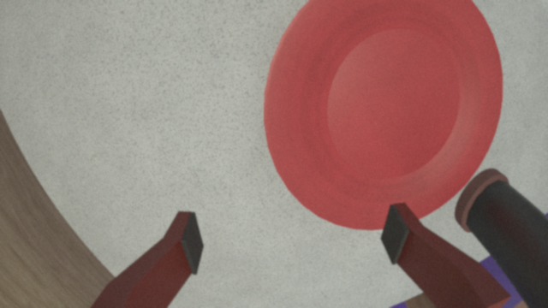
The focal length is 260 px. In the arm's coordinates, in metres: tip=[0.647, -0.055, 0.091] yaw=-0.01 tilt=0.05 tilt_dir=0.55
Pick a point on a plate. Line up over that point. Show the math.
Plate: at (382, 105)
Spot straight below the gripper: (280, 152)
Error right in the image ≈ 0.089 m
Error up in the image ≈ 0.032 m
Image right, in the arm's axes = (cos(yaw), sin(yaw)) = (cos(-0.01), sin(-0.01)) = (1.000, -0.010)
Image up, in the arm's axes = (-sin(yaw), cos(yaw)) = (0.010, 1.000)
Move = error right * image right + error up * image up = 0.089 * (1.000, -0.010) + 0.032 * (0.010, 1.000) = (0.089, 0.031) m
New position = tip + move = (0.647, -0.055) + (0.089, 0.031) = (0.736, -0.024) m
Distance to move = sqrt(0.089^2 + 0.031^2) = 0.094 m
Lined up already (within 0.02 m)? 0.094 >= 0.02, so no
